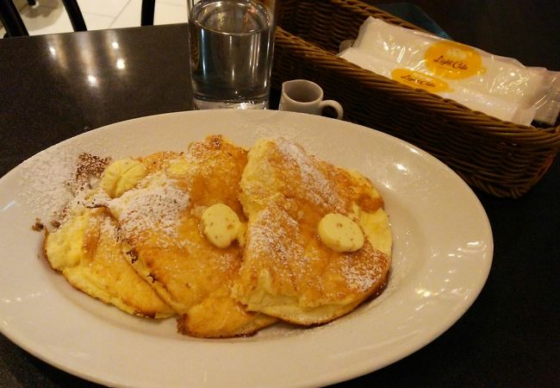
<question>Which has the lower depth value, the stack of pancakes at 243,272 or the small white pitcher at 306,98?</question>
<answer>the stack of pancakes</answer>
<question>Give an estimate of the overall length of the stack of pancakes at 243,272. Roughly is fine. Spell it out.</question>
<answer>twenty centimetres</answer>
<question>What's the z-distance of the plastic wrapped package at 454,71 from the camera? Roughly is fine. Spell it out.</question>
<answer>fifty-five centimetres</answer>
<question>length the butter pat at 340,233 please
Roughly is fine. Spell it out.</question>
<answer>three centimetres</answer>
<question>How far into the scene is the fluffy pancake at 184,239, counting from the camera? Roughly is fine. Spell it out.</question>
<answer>forty centimetres</answer>
